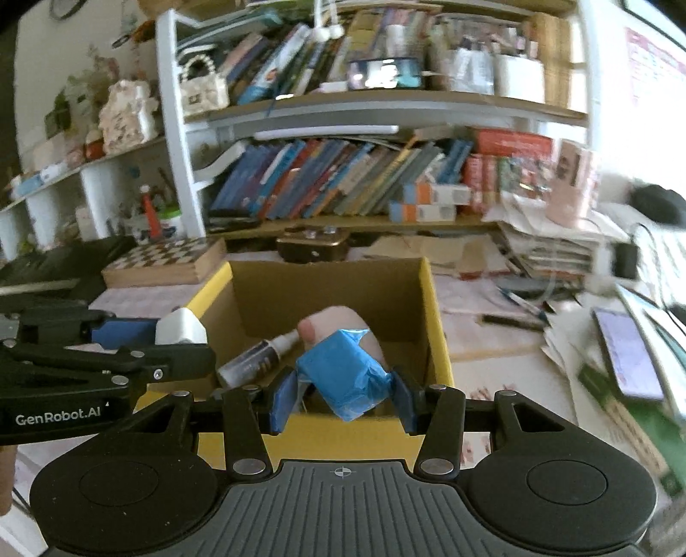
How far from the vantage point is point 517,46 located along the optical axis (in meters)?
0.442

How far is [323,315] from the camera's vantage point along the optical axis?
0.328 meters

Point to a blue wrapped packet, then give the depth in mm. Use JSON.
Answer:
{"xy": [343, 377], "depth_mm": 131}

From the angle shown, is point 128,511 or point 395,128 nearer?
point 128,511

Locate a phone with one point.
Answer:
[626,351]

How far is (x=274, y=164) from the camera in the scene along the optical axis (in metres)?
0.691

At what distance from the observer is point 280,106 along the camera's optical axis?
0.574 m

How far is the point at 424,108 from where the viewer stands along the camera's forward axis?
2.091 ft

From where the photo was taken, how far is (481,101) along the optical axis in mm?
518

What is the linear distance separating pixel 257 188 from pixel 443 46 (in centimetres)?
53.6

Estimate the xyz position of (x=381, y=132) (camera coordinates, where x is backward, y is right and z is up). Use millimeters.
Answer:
(-634, 80, 356)

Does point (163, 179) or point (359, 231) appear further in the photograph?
point (163, 179)

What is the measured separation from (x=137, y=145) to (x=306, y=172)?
16.69 inches

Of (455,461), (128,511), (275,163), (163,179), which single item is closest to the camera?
(128,511)

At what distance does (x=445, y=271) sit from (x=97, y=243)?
0.923 m

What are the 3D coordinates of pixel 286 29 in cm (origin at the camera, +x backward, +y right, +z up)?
(-50.4, -12.6, 57.2)

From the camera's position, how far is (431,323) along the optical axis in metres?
0.261

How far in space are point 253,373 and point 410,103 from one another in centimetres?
64.2

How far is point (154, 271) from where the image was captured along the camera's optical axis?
1.909 ft
